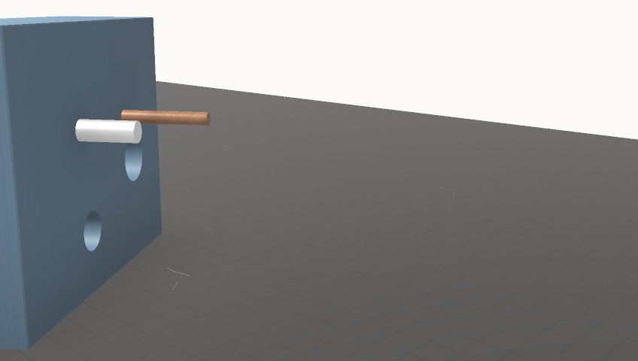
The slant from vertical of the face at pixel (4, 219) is 0°.
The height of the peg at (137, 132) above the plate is 0.022m.
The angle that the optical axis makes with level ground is 13°.
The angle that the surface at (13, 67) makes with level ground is 90°.
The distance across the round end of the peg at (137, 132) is 0.008m.
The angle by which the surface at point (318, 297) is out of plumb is 90°.
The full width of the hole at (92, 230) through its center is 0.015m.
